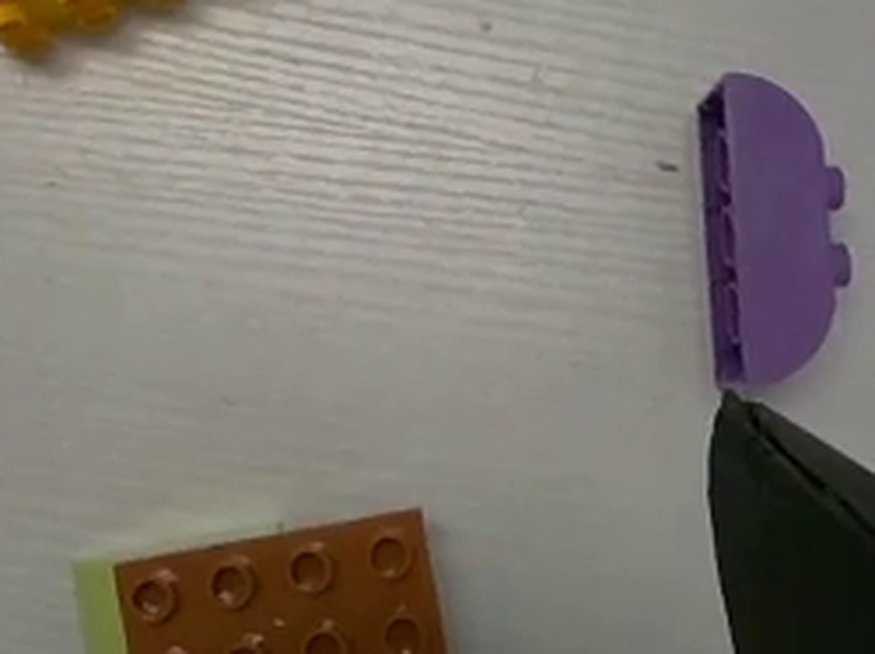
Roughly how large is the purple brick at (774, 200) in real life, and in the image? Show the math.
Physical size: about 5.9 cm
Endpoints: (768, 83), (783, 377)
Size in pixels = sqrt((783 - 768)^2 + (377 - 83)^2) = 294 px
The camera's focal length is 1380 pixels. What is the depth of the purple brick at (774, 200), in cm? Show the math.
Distance from the camera = focal length * physical size / size in pixels = 1380 * 5.9 / 294 = 27.7 cm
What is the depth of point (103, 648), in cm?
29.8
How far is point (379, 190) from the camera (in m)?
0.31
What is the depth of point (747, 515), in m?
0.14
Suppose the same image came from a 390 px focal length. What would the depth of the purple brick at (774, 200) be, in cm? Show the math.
Distance from the camera = focal length * physical size / size in pixels = 390 * 5.9 / 294 = 7.8 cm
